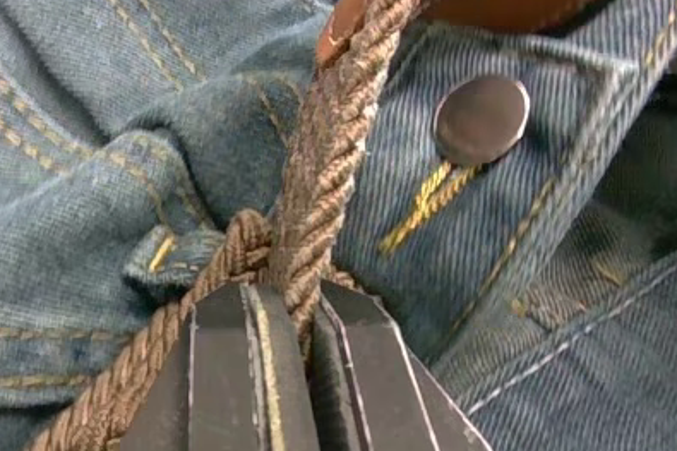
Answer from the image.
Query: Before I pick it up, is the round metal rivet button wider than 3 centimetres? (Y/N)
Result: N
